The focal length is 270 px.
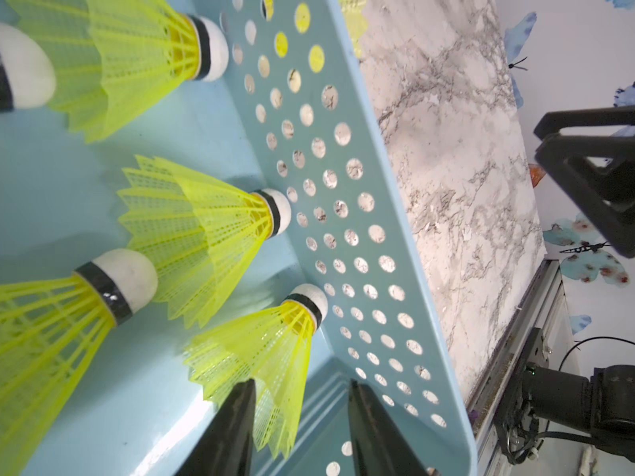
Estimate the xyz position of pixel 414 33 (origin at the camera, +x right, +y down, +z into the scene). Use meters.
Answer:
(0.104, -0.208, 0.302)

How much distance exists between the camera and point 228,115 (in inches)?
5.93

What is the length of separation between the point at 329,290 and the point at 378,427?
0.302 feet

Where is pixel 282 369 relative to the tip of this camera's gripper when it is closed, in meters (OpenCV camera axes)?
(-0.011, 0.008, 0.033)

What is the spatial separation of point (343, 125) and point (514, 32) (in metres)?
0.599

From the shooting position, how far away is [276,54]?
0.119m

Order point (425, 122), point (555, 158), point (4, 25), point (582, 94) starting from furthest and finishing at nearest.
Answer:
1. point (582, 94)
2. point (425, 122)
3. point (555, 158)
4. point (4, 25)

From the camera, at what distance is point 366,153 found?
0.108 m

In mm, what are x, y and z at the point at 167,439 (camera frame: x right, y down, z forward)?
(-73, 91, 122)

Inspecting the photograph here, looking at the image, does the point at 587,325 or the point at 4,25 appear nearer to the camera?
the point at 4,25

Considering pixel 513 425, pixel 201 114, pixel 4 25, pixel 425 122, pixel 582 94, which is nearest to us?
pixel 4 25

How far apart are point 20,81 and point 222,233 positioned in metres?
0.082

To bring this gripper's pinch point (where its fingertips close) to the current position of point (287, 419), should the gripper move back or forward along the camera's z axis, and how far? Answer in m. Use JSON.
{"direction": "forward", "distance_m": 0.029}

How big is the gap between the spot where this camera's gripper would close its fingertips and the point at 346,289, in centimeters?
6.4

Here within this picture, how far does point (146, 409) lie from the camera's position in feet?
0.385

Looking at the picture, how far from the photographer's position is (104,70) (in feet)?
0.274

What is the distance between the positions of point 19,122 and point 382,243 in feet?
0.502

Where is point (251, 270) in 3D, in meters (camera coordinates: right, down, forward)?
(-0.040, 0.018, 0.156)

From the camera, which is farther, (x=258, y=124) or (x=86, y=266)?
(x=258, y=124)

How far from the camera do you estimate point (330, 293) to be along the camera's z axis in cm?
16.2

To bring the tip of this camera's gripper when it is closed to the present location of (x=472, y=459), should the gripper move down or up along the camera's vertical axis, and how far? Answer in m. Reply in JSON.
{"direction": "down", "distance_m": 0.053}

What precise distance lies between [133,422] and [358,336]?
0.119 m

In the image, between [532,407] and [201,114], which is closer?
[201,114]

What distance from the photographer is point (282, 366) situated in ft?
0.420

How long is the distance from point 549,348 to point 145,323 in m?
0.611

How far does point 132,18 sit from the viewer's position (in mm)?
89

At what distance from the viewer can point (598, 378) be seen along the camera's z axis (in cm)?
35.3
